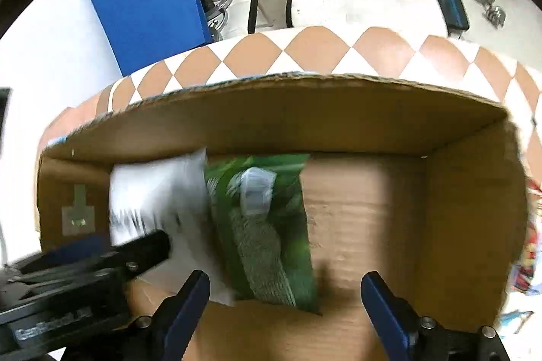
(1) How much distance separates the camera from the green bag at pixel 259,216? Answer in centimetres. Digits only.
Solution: 13.6
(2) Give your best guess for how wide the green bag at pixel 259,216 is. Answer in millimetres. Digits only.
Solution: 57
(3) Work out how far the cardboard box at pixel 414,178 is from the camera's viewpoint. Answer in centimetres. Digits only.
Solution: 15.5
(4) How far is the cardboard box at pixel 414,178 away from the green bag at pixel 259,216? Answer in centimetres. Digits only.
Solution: 11.6
